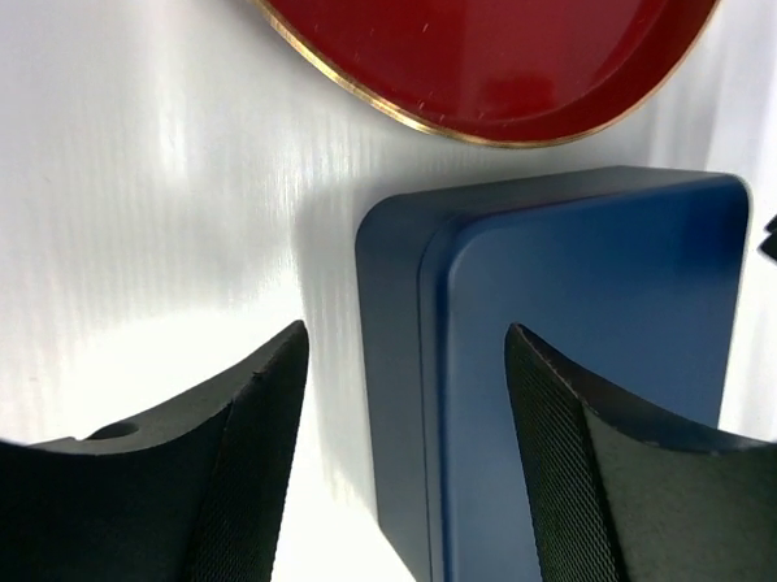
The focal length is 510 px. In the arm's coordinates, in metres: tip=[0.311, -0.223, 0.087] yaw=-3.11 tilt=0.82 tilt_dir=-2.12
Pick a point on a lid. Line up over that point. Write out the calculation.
Lid: at (585, 298)
Where the gripper would land: (321, 286)
Offset right in the picture ≈ 0.077 m
Offset up in the picture ≈ 0.001 m
Picture right, in the arm's axes = (cos(yaw), sin(yaw)) = (cos(-3.11), sin(-3.11)) = (-1.000, -0.032)
Picture up, in the arm's axes = (-sin(yaw), cos(yaw)) = (0.032, -1.000)
Move = offset right × picture right + offset up × picture up = 0.077 × (-1.000, -0.032) + 0.001 × (0.032, -1.000) = (-0.077, -0.003) m
Target = tip + move = (0.311, -0.223) + (-0.077, -0.003) = (0.234, -0.226) m
Length of the move = √((-0.077)² + (-0.003)²) = 0.077 m
Lined up to begin with (within 0.02 m)? 0.077 ≥ 0.02, so no
